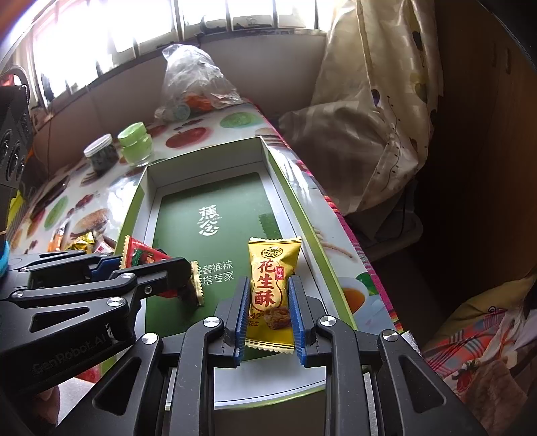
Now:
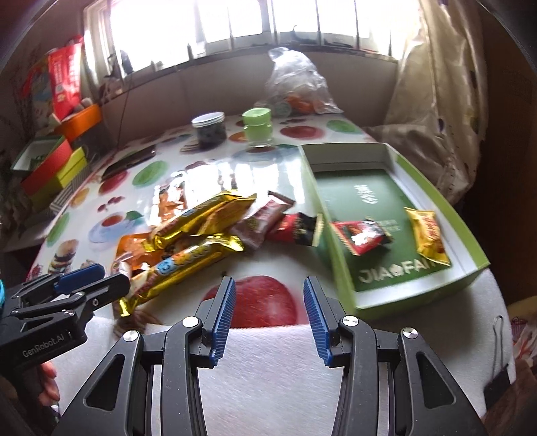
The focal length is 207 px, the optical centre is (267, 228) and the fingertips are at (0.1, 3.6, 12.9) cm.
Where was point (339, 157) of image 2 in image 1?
[197, 168]
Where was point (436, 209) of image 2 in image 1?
[303, 236]
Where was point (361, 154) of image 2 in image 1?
[230, 158]
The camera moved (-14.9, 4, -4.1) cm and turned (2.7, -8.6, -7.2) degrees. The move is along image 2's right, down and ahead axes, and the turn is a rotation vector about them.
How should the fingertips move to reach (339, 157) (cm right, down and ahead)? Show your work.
Same point in image 1: (197, 168)
Lens distortion: too large to triangulate
Depth ≈ 28.9 cm
Right of the camera ≈ 10.9 cm
Down from the camera ≈ -10.8 cm
Offset = (right, down, depth) − fingertips = (10.9, -10.8, 28.9) − (0.1, 3.6, 12.9) = (10.8, -14.4, 16.0) cm
Between the fingers? no
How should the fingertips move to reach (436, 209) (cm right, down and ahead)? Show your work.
Same point in image 1: (303, 236)
Lens distortion: too large to triangulate
Depth ≈ 18.0 cm
Right of the camera ≈ 19.5 cm
Down from the camera ≈ -2.2 cm
Offset = (right, down, depth) − fingertips = (19.5, -2.2, 18.0) − (0.1, 3.6, 12.9) = (19.4, -5.8, 5.1) cm
Between the fingers? no
